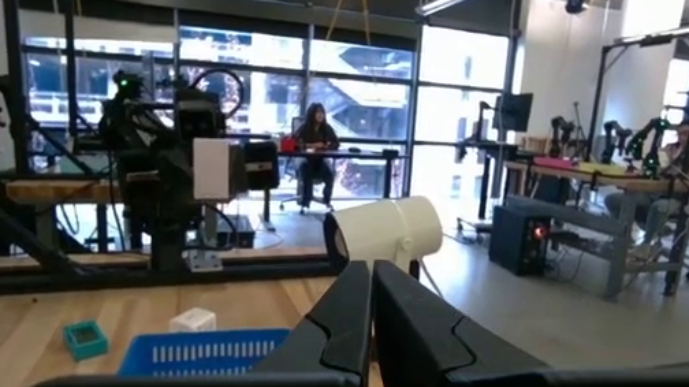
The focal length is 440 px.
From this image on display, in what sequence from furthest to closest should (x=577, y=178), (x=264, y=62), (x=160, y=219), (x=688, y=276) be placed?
1. (x=264, y=62)
2. (x=688, y=276)
3. (x=577, y=178)
4. (x=160, y=219)

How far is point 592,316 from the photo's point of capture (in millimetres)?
2667

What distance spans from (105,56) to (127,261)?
11.563 feet

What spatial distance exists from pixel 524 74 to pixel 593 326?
2.93m

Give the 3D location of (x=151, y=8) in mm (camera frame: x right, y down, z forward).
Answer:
(-1651, -1573, 3804)

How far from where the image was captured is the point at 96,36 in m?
3.69

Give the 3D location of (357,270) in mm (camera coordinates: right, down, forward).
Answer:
(3, 17, 98)

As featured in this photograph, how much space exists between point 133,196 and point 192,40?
152.98 inches

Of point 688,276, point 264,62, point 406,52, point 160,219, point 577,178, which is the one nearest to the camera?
point 160,219

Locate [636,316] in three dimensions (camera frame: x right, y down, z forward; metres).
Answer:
(1.779, 0.751, 2.707)

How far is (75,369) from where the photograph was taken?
0.45 metres

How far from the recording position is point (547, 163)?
343.0 centimetres

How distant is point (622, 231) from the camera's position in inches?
117.96

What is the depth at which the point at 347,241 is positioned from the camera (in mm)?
595

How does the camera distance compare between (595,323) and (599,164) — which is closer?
(595,323)

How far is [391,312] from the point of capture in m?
0.08

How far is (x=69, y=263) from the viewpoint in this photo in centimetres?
65.1

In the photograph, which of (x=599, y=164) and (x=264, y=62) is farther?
(x=264, y=62)

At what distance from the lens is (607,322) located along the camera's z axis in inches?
102.99

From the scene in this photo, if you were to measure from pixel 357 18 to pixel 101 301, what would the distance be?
4.24 meters

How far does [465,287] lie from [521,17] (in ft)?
10.28

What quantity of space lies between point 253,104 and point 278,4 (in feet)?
3.06

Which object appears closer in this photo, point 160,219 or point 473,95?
point 160,219
